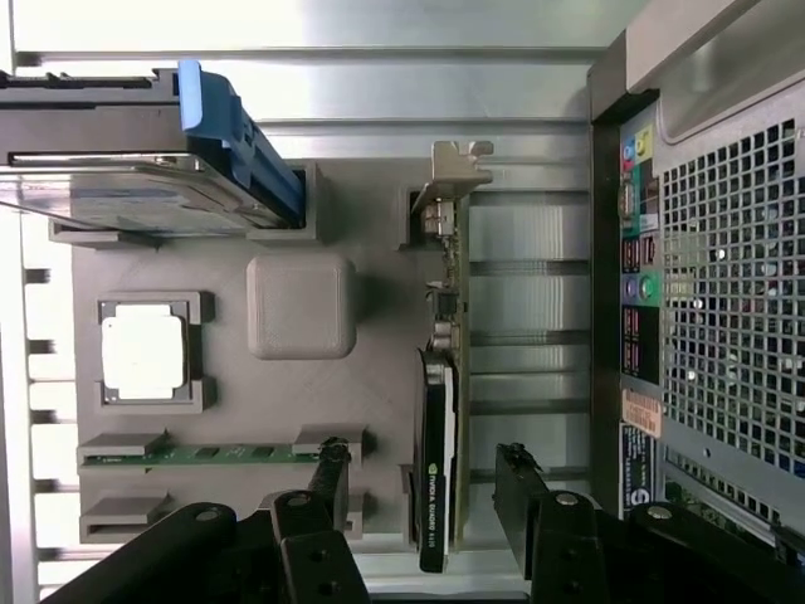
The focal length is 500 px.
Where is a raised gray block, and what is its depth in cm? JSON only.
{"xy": [299, 306], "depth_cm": 13.4}
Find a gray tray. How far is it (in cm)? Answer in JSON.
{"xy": [377, 351], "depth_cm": 27.5}
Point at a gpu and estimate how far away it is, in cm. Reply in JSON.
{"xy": [437, 492], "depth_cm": 20.3}
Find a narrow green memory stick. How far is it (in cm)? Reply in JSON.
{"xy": [208, 454], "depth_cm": 25.8}
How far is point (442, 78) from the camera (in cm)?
27.7
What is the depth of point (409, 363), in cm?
27.6
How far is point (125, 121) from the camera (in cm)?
12.2
